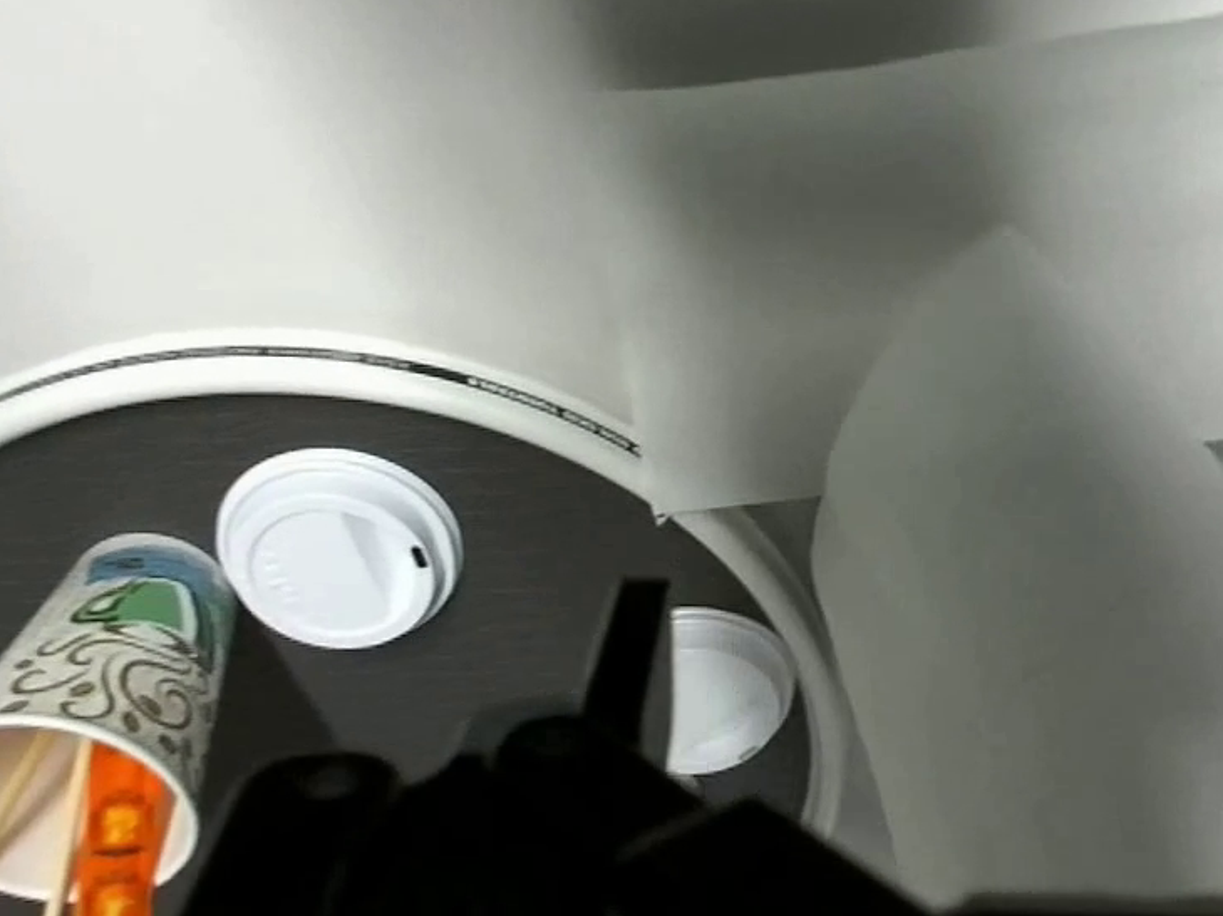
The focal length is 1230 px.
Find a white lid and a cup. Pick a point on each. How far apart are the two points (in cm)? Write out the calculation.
White lid: pixel (339, 538), depth ≈ 46.7 cm
Cup: pixel (109, 672), depth ≈ 40.8 cm
Gap across the image ≈ 7.0 cm
Depth gap = 46.7 − 40.8 = 5.9 cm
Straight-line distance = √(gap across the image² + depth gap²) = √(7.0² + 5.9²) = 9.2 cm
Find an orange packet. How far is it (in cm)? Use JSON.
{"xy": [124, 797], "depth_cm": 42.1}
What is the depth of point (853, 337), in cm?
46.4
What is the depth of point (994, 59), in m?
0.411
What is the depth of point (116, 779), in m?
0.423
